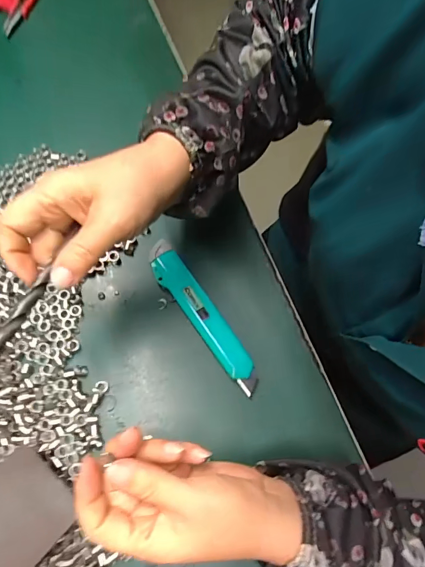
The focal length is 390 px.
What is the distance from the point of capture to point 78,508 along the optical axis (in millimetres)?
192

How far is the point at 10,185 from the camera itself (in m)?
0.399

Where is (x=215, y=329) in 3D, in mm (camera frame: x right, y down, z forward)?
(2, 44, 350)

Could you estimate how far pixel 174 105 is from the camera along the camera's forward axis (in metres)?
0.273

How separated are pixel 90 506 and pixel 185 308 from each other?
198mm

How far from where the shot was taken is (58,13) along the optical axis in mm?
507

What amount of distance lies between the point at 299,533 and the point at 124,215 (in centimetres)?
21.3

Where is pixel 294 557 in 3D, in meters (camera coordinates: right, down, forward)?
(0.047, 0.157, 0.205)

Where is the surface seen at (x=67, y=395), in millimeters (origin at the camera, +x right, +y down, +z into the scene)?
(-126, 98, 324)

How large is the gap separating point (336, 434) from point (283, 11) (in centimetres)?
32.4

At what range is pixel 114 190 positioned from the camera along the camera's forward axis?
0.784 feet

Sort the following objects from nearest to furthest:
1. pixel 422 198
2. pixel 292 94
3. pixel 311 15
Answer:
pixel 422 198, pixel 311 15, pixel 292 94

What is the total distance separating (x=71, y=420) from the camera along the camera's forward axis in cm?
31.5

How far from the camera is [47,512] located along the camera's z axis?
254mm

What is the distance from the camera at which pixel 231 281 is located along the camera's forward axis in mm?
384

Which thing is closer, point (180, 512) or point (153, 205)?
point (180, 512)

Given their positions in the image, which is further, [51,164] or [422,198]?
[51,164]

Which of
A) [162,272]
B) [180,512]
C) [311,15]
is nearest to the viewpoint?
[180,512]

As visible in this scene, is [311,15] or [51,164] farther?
[51,164]

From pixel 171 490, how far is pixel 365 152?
0.223 meters

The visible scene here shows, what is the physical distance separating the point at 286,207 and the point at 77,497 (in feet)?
1.613

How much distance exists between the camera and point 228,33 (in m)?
0.305

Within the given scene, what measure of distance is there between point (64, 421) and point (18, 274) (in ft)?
0.487
